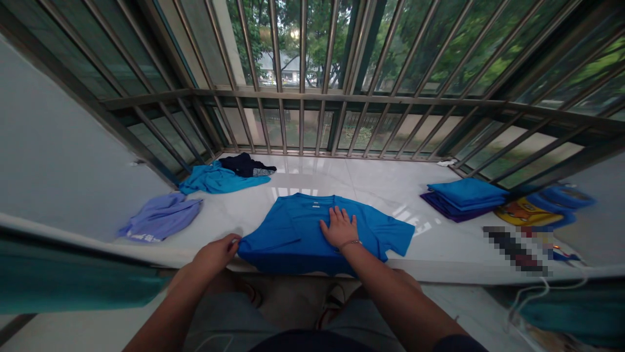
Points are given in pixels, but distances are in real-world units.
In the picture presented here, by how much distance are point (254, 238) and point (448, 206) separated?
752 mm

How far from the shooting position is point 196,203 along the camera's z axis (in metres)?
0.58

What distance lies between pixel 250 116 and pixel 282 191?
1.54 meters

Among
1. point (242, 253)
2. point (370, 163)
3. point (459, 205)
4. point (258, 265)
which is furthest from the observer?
point (370, 163)

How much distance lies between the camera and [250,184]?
2.378ft

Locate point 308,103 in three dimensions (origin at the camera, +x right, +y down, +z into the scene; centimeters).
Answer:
(0.3, -42.8, 72.1)

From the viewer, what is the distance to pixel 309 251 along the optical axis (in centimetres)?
47.3

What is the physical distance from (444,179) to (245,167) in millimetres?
1183

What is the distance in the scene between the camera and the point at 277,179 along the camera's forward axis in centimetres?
124.5

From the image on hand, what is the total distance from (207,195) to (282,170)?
54.8 centimetres

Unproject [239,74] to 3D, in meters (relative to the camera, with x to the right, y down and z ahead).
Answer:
(-0.779, -1.460, 1.729)

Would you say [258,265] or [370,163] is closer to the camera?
[258,265]

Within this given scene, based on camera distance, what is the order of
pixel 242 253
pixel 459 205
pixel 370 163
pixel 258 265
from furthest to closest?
pixel 370 163, pixel 258 265, pixel 459 205, pixel 242 253

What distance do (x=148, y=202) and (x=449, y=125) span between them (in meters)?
1.58

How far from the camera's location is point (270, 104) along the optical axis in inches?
29.96

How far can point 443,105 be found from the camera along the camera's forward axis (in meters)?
0.69

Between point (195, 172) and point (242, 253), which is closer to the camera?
point (242, 253)

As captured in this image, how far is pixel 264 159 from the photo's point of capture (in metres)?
1.00

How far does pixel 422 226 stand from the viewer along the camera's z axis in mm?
1168

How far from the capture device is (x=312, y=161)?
3.392 feet

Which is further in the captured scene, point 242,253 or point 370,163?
point 370,163

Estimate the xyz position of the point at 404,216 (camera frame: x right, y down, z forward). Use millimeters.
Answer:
(906, 557, 1425)

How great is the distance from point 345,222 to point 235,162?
0.64 m
